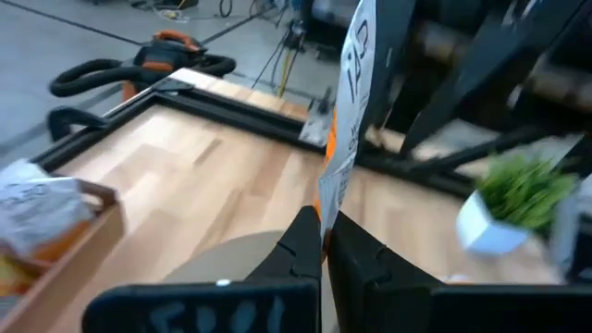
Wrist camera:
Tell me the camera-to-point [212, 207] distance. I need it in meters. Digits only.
0.396
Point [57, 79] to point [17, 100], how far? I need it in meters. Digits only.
0.563
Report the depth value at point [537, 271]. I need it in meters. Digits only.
0.445
